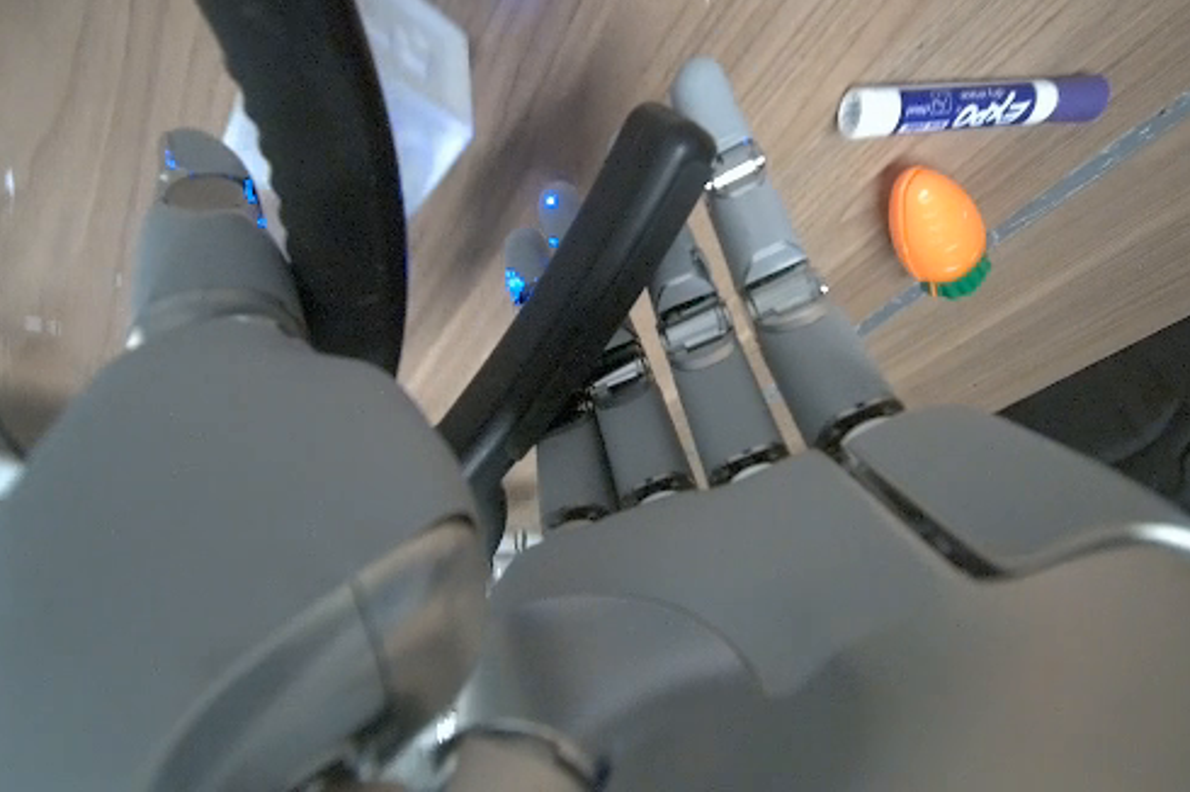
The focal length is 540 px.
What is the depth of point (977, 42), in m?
0.22
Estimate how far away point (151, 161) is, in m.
0.21
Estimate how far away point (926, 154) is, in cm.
26.5
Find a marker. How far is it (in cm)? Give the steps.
Position in the image: (975, 105)
Edges: (835, 114), (1109, 93)
Span in the image = √((1109 - 835)² + (114 - 93)²) = 275 px
True span ≈ 11.9 cm
Distance = focal length × true span / span in the image = 540 × 11.9 / 275 = 23.4 cm
